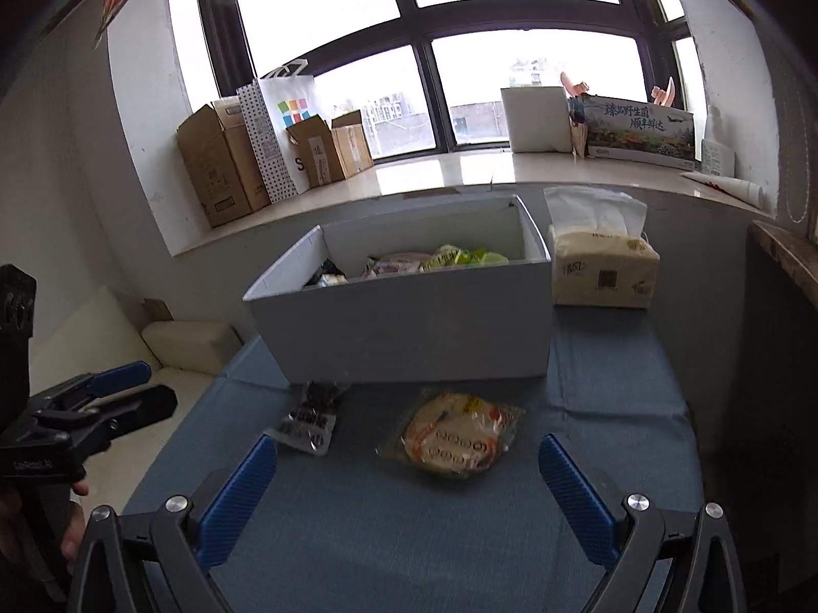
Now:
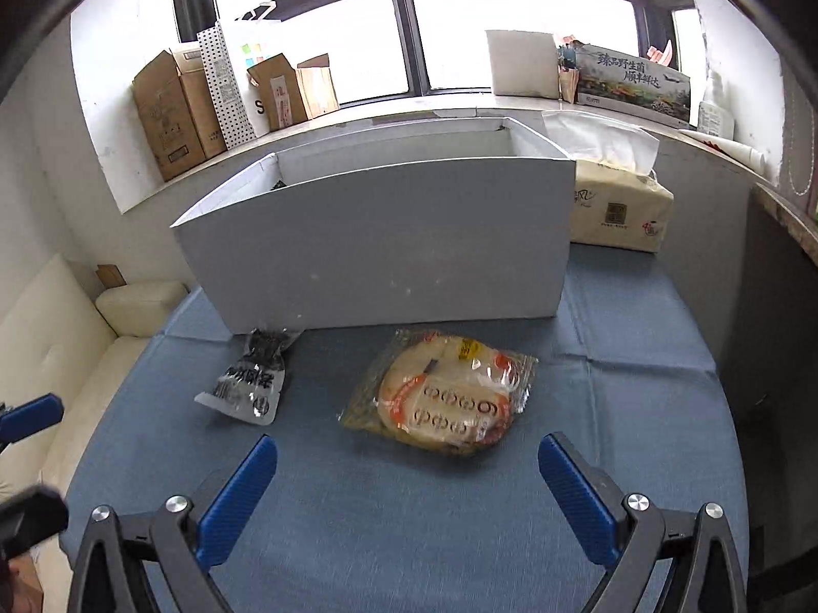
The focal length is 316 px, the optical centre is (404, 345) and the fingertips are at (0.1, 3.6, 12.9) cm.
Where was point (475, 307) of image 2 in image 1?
[480, 370]
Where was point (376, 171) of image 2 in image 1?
[404, 266]
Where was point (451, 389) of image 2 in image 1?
[455, 432]
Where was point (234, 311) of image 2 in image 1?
[294, 366]
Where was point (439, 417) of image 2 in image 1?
[445, 452]
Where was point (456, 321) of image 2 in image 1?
[467, 380]
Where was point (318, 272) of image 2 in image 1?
[362, 342]
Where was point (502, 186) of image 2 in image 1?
[496, 284]
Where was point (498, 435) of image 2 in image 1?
[486, 466]
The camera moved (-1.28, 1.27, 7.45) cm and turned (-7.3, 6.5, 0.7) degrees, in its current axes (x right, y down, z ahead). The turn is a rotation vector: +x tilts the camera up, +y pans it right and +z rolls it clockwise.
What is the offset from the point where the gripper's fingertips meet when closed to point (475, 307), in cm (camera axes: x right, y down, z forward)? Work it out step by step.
Same point in image 1: (480, 370)
Lens distortion: small
With the camera's turn undone = (480, 370) rotated by (7.3, -6.5, -0.7) degrees = (443, 329)
Disparity in x = 443 − 475 = -32 px
Pixels from centre = 443 − 404 = 39 px
Depth = (focal length × move right − pixels from centre × move ahead) ÷ disparity = (316 × (-1.28) − 39 × 7.45) ÷ (-32) = (-404.48 − 290.55) ÷ (-32) = -695.03 ÷ (-32) = 21.7 cm
Right of the camera ≈ 5.0 cm
Down from the camera ≈ -2.7 cm
From the fingertips = (right, down, depth) − fingertips = (5.0, -2.7, 21.7) − (0.1, 3.6, 12.9) = (4.9, -6.3, 8.8) cm
Between the fingers? no
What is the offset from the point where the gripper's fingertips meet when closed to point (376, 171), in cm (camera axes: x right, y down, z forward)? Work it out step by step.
Same point in image 1: (404, 266)
Lens distortion: too large to triangulate
Estimated depth ≈ 15.4 cm
Right of the camera ≈ -1.5 cm
Down from the camera ≈ -9.5 cm
From the fingertips = (right, down, depth) − fingertips = (-1.5, -9.5, 15.4) − (0.1, 3.6, 12.9) = (-1.6, -13.1, 2.5) cm
Between the fingers? no
